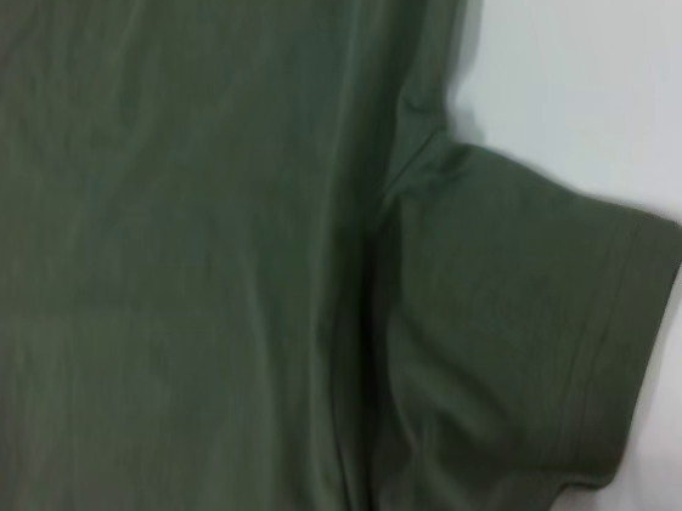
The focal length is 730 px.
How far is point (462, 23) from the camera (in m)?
0.286
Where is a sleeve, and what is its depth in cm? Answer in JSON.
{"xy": [520, 287], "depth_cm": 24.7}
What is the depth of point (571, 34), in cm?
26.0
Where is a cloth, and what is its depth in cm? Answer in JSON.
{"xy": [215, 274], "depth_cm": 32.9}
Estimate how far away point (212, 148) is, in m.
0.348
